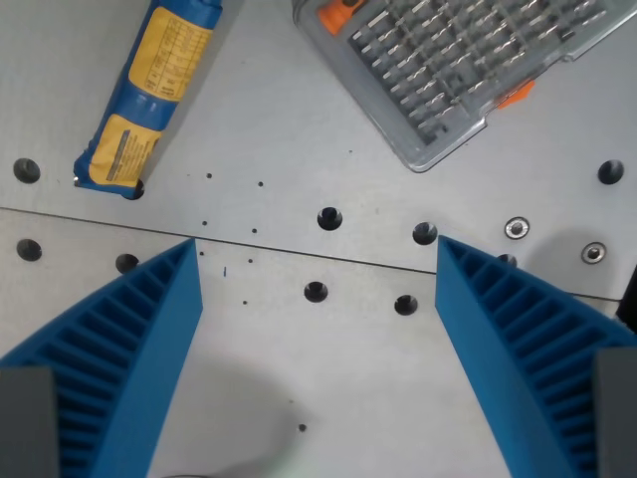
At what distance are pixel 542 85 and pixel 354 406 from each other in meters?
0.291

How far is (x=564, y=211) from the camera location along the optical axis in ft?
1.423

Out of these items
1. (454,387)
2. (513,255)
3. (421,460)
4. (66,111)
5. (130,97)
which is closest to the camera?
(130,97)

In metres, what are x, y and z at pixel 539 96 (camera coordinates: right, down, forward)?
(0.143, -0.098, 0.398)

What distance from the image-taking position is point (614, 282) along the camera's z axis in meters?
0.459

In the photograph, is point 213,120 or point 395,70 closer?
point 395,70

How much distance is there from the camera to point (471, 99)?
0.383 m

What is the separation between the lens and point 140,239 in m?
0.441

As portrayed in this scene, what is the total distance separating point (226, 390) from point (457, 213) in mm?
239

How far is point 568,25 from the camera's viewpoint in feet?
1.197

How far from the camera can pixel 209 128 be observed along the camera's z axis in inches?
16.00

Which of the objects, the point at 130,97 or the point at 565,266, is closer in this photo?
the point at 130,97

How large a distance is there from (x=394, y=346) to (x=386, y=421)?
0.077 m

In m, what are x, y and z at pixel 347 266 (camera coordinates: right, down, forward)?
(0.020, 0.016, 0.453)

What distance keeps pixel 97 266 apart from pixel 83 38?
16.2 cm

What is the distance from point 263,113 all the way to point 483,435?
332mm

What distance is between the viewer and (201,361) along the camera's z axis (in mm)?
490

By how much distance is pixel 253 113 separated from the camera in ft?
1.318

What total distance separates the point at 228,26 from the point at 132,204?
0.464 feet

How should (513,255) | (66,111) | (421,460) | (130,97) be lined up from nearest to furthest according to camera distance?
(130,97) → (66,111) → (513,255) → (421,460)

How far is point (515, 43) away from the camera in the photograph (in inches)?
14.53

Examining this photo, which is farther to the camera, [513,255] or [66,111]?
[513,255]

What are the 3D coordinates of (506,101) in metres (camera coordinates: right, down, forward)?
(0.116, -0.090, 0.380)
